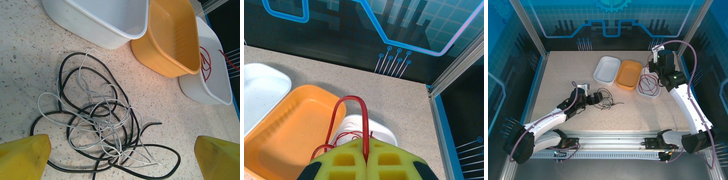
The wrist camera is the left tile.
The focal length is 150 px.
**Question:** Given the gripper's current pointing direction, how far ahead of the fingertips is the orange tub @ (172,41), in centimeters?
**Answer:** approximately 35.2 cm

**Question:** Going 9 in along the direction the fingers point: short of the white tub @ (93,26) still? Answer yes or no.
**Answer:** no

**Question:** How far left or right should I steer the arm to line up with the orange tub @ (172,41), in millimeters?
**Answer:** right by 137 mm

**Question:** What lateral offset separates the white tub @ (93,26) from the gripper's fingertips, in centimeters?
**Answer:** left by 4.0 cm

